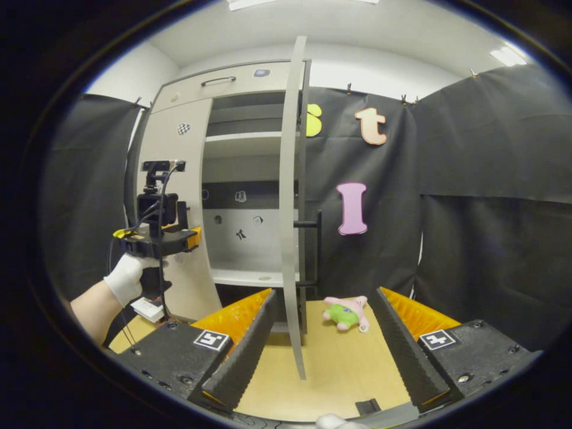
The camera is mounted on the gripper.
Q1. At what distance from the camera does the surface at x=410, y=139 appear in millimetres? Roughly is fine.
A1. Its depth is about 934 mm.

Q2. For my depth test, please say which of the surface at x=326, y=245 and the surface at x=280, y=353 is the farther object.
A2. It would be the surface at x=326, y=245.

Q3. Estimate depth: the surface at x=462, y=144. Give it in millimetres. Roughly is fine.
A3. Maybe 564 mm.

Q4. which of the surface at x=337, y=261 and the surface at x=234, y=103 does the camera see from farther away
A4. The surface at x=337, y=261 is more distant.

